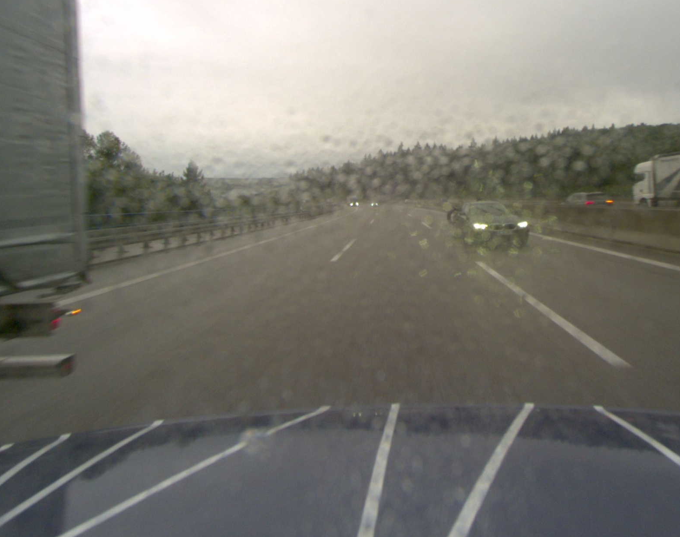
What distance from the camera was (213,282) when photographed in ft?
31.1

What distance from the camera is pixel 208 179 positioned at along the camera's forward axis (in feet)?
269

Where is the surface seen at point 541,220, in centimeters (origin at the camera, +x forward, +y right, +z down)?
(1687, 925, -213)

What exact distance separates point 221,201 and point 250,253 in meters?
61.7

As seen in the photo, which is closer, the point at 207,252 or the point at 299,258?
the point at 299,258

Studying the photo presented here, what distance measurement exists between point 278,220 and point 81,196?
107 ft

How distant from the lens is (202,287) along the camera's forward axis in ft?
29.3

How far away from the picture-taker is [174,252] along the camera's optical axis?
1576cm

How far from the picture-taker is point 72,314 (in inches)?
116

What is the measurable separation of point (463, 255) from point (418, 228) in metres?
10.9

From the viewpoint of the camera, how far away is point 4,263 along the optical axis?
2426 millimetres

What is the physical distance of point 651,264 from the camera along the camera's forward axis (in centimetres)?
823

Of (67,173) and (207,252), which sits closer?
(67,173)

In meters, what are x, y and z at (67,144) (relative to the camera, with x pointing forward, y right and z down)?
(2.79, -1.76, -0.83)

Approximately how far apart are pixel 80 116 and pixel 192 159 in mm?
85009

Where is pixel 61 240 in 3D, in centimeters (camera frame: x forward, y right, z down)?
(279, -173, -20)

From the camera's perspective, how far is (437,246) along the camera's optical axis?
13.9m

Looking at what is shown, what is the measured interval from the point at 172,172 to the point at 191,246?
2337 inches

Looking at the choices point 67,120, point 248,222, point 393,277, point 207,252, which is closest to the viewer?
point 67,120

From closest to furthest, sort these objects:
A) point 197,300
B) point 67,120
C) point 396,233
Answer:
point 67,120
point 197,300
point 396,233

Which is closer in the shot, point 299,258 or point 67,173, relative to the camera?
point 67,173

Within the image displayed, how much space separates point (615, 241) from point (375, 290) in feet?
26.6

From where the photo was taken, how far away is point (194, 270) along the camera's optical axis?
1128 cm
